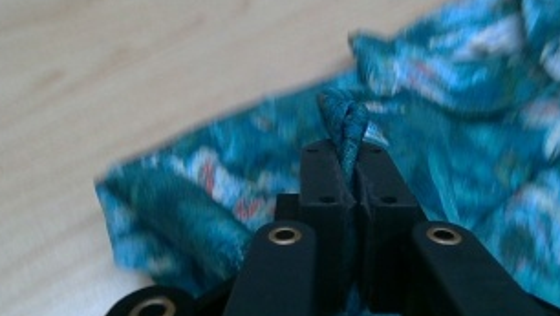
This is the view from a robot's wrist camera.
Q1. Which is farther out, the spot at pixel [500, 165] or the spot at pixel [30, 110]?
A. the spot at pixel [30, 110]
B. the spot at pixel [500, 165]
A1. A

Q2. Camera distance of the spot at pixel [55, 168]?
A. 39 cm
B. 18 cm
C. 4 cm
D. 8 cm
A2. B

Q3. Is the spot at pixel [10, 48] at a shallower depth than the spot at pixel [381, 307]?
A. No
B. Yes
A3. A

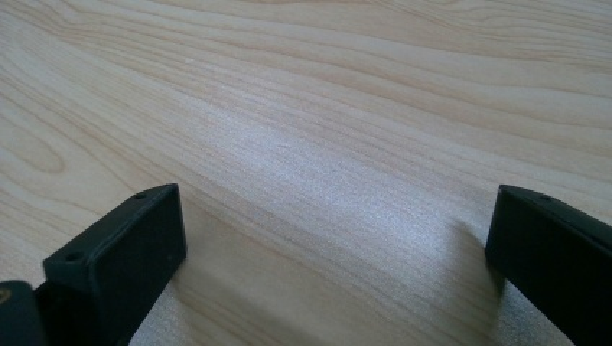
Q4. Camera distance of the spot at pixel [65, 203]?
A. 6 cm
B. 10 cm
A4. B

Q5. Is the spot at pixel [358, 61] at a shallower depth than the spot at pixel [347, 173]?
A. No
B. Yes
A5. A

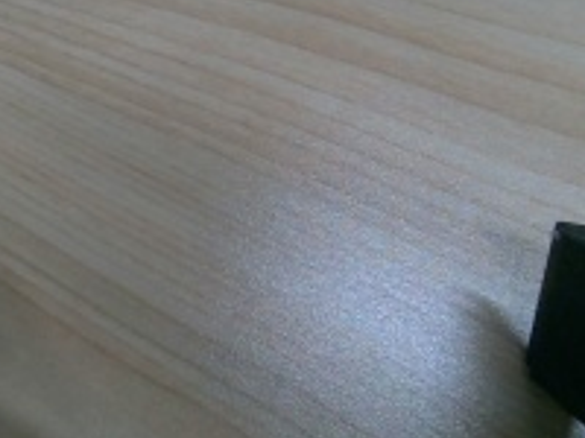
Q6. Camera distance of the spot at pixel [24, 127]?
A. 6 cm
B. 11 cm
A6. B

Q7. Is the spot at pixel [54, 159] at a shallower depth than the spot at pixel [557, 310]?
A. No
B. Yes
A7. A

